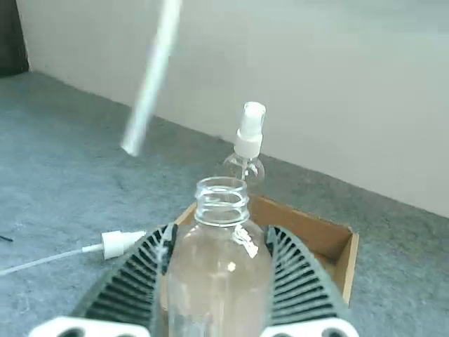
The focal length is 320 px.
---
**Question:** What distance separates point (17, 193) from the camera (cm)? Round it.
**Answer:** 35 cm

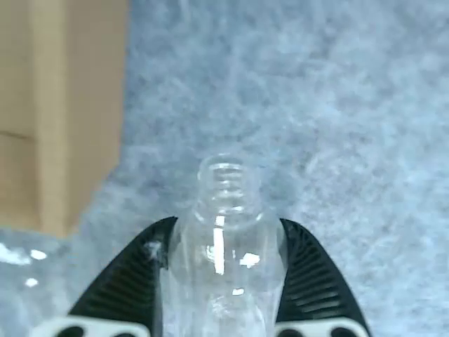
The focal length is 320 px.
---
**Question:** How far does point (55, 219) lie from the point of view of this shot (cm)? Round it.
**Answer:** 8 cm

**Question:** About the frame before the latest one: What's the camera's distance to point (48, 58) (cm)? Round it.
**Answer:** 63 cm

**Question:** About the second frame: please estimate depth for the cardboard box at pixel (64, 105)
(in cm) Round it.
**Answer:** 6 cm

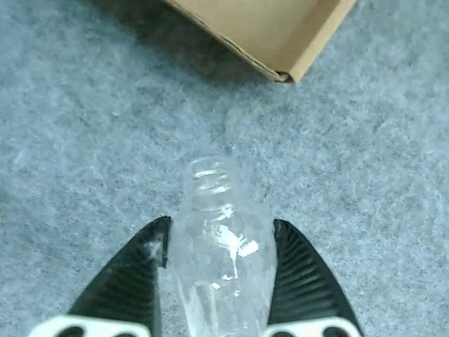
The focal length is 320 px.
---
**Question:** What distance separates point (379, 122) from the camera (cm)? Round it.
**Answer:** 19 cm

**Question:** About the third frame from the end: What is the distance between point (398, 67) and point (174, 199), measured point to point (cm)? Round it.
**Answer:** 30 cm

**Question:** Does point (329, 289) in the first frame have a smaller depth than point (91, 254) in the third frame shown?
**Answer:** Yes

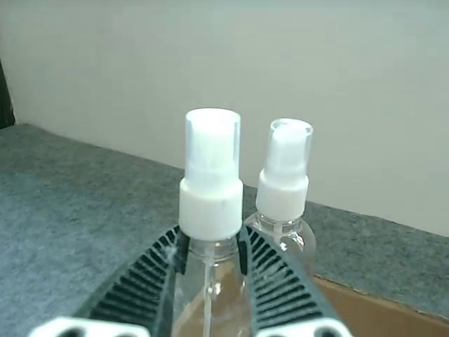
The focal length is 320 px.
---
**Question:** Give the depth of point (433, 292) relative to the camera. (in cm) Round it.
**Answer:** 24 cm

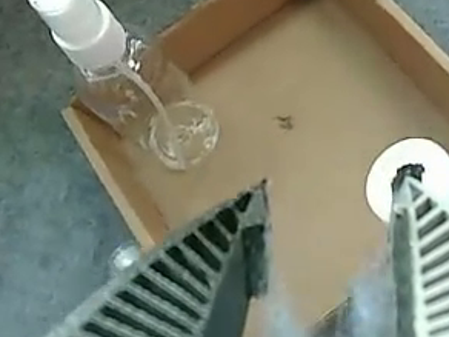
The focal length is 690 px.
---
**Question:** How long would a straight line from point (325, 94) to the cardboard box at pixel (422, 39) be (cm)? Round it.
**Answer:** 6 cm

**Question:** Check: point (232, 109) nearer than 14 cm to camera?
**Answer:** No

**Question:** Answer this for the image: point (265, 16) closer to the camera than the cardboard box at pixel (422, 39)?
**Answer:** No

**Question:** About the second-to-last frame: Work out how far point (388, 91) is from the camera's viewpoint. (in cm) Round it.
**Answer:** 29 cm

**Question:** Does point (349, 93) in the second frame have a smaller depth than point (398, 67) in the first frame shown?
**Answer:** Yes

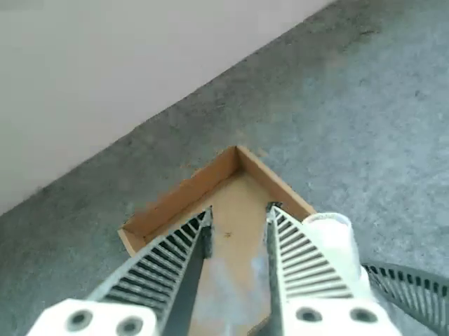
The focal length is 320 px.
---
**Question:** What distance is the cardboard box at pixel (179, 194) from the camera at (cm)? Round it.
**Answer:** 33 cm

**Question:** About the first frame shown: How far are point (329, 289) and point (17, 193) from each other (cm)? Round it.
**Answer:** 37 cm

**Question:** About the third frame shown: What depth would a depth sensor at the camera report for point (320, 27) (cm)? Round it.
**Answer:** 14 cm

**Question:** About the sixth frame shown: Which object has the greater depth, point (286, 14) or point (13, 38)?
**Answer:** Point (286, 14)

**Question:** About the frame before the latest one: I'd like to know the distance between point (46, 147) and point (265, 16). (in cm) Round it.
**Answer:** 13 cm

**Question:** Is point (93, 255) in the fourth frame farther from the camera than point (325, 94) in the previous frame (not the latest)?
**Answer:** No

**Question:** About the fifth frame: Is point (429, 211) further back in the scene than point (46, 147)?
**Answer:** No

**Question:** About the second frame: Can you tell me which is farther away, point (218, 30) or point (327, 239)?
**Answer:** Point (327, 239)

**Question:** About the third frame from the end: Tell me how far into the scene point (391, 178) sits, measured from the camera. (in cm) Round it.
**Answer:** 31 cm

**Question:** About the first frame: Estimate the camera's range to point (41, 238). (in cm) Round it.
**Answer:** 30 cm

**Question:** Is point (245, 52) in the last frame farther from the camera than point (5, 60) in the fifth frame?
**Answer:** Yes

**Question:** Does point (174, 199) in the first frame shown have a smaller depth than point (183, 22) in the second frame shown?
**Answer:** No

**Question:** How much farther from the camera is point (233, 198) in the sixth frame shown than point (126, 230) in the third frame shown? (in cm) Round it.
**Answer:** 16 cm

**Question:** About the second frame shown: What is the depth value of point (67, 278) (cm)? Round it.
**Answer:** 15 cm

